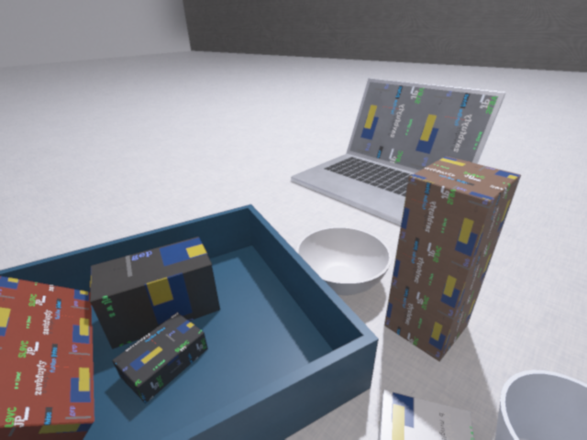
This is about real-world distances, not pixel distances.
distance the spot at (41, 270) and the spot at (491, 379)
530 millimeters

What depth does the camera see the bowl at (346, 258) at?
507 millimeters

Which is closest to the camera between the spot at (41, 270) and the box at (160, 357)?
the box at (160, 357)

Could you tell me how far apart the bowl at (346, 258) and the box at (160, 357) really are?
286 millimeters

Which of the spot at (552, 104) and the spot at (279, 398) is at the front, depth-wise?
the spot at (279, 398)

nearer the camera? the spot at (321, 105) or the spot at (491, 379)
the spot at (491, 379)

